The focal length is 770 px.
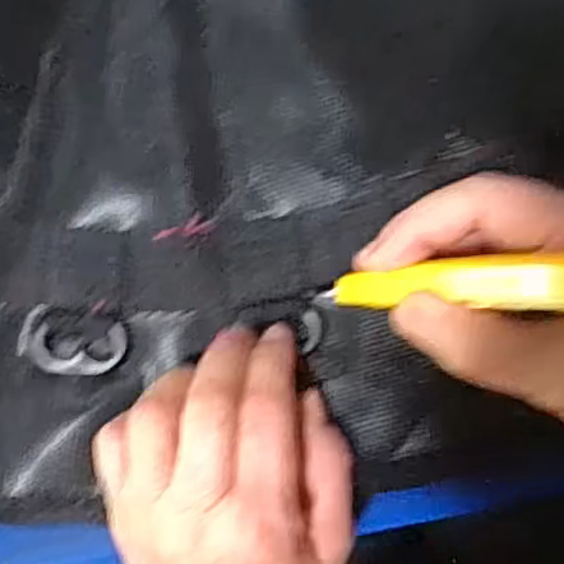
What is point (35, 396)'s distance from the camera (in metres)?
0.347

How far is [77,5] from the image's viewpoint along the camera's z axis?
0.357m

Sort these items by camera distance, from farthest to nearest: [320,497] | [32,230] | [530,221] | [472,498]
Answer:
1. [472,498]
2. [32,230]
3. [320,497]
4. [530,221]

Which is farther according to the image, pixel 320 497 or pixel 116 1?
pixel 116 1

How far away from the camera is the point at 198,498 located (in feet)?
0.941

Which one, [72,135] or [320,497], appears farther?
[72,135]

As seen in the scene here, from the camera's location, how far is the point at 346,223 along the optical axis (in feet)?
1.110

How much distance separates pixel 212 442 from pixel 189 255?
9.1cm

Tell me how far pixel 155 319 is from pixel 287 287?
0.061 metres

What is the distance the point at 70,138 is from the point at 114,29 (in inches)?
2.10

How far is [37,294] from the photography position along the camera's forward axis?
0.344 meters

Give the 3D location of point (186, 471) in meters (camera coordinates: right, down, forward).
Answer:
(-0.035, 0.071, 0.289)

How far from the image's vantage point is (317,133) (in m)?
0.338

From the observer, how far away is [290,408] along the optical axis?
11.70 inches

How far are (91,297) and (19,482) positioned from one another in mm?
87

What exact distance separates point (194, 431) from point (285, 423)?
3.4 centimetres

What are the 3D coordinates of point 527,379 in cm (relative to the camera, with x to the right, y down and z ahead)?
(8.2, 3.2, 25.1)

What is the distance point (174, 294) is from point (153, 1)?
0.439 ft

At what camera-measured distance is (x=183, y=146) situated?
343 mm

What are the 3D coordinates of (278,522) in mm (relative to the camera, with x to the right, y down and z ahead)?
(-1, 90, 286)

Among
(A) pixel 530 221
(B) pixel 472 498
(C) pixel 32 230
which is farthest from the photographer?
(B) pixel 472 498

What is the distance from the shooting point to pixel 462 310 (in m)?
0.254

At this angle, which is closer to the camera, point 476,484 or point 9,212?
point 9,212
